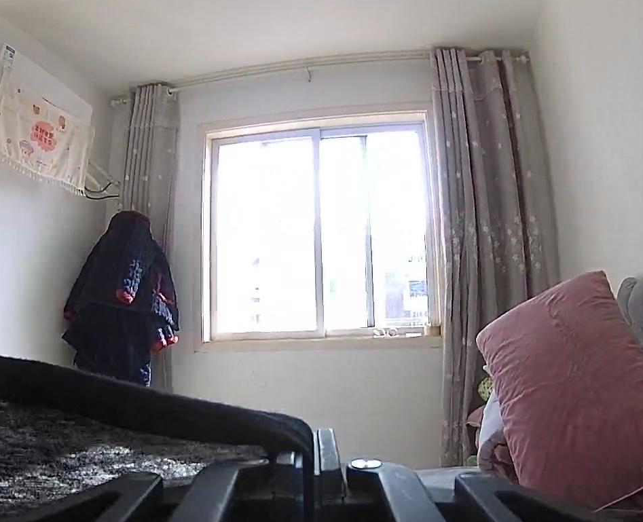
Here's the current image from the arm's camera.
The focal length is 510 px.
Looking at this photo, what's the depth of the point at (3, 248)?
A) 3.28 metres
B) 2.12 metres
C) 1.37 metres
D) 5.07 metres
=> B) 2.12 metres
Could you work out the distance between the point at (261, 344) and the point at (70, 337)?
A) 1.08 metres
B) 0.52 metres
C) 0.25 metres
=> A) 1.08 metres
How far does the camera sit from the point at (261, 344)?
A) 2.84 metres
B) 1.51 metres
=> A) 2.84 metres
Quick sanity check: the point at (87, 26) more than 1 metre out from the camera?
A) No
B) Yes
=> B) Yes
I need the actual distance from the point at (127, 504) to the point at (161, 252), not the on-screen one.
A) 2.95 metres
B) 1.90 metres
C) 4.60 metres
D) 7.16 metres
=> A) 2.95 metres
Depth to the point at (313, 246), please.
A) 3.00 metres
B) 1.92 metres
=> A) 3.00 metres
